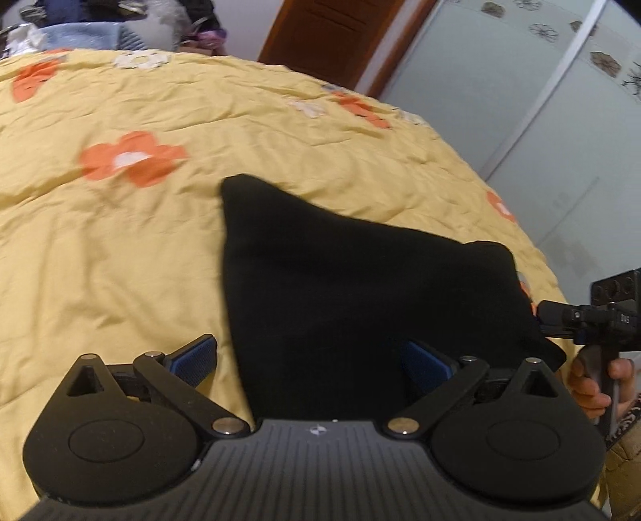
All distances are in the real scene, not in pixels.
Pixel (176, 387) lies at a distance from pixel (286, 377) of about 0.071 m.
Pixel (103, 281) lies at a distance from pixel (74, 210) of about 0.064 m.
Pixel (311, 176) lies at a distance from pixel (315, 274) of about 0.136 m.
The estimated depth of pixel (103, 281) from the camera is 0.128 m.
Pixel (83, 391) sits 0.067 m from the camera.
Measured from the camera, pixel (315, 274) sits behind pixel (176, 387) by 0.098 m.
